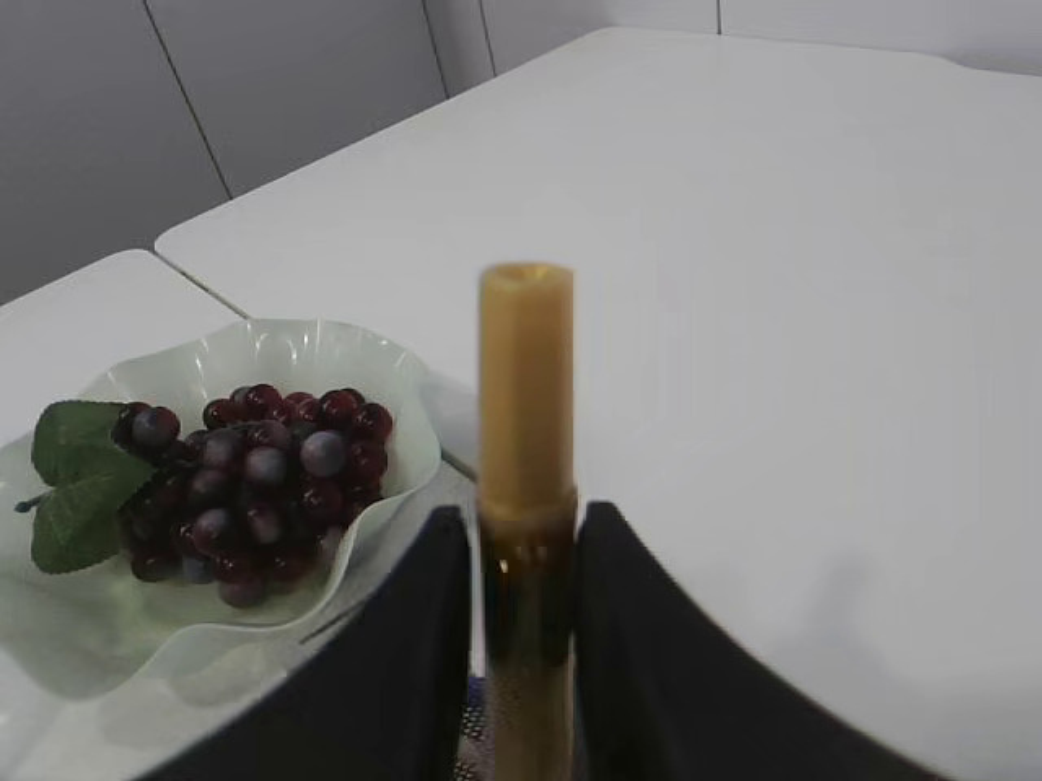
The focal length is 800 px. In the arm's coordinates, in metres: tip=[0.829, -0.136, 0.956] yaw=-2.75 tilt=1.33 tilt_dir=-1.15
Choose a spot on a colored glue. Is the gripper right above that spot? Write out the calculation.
Colored glue: pixel (525, 487)
Where the gripper would land: (516, 528)
Error right in the picture: about 0.002 m
Error up in the picture: about -0.010 m (measured in the arm's xy plane; from this camera angle, the point appears above the landing spot)
Picture right, in the arm's axes = (cos(yaw), sin(yaw)) = (cos(-2.75), sin(-2.75)) = (-0.924, -0.382)
Picture up, in the arm's axes = (-sin(yaw), cos(yaw)) = (0.382, -0.924)
Move = error right * picture right + error up * picture up = 0.002 * (-0.924, -0.382) + (-0.010) * (0.382, -0.924) = (-0.006, 0.008) m
Target = tip + move = (0.829, -0.136) + (-0.006, 0.008) = (0.823, -0.128) m
Length of the move = sqrt((-0.006)^2 + 0.008^2) = 0.010 m
Lined up (within 0.02 m)? 0.010 < 0.02, so yes
